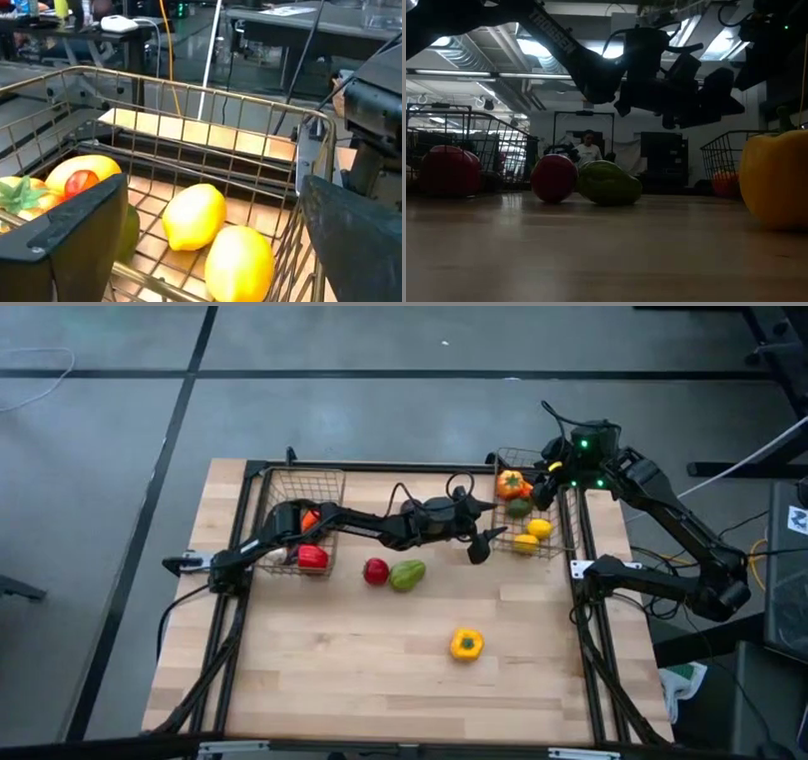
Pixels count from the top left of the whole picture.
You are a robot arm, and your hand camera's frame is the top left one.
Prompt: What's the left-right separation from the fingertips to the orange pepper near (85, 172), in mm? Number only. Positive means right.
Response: -100

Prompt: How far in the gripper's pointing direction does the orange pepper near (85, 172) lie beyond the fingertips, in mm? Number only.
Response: 161

